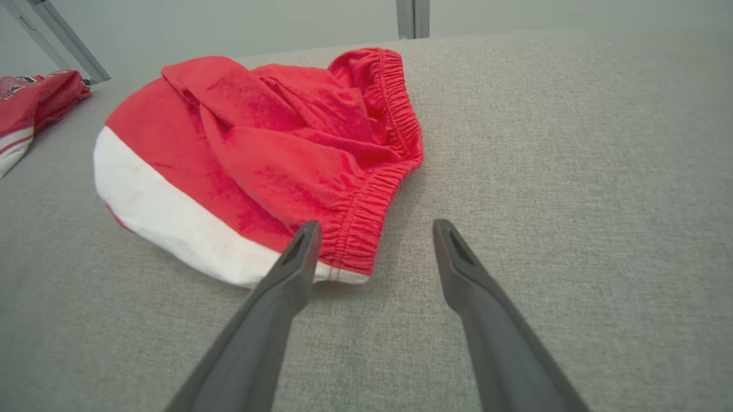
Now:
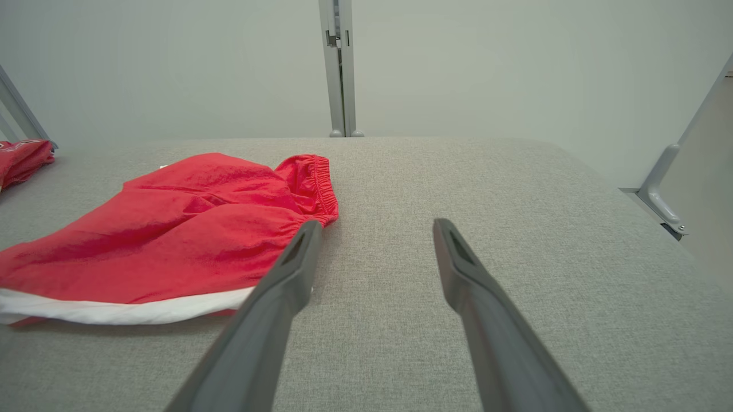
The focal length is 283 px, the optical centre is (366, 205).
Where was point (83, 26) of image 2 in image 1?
out of view
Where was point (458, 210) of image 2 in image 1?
[640, 145]
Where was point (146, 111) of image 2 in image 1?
[191, 35]
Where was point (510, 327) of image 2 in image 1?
on the gripper
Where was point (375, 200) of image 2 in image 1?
[484, 128]
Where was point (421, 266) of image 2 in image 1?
[586, 251]
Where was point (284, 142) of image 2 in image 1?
[340, 50]
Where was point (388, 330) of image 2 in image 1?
hidden
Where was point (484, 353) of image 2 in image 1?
on the gripper
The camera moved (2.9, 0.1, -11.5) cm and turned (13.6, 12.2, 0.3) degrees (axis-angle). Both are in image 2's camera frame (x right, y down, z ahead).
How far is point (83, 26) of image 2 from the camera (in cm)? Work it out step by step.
Same point in image 1: out of view, so can't triangulate
Depth ≈ 69.5 cm
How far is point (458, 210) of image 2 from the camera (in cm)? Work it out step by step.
Same point in image 1: (640, 145)
Lens distortion: too large to triangulate
Depth ≈ 33.3 cm
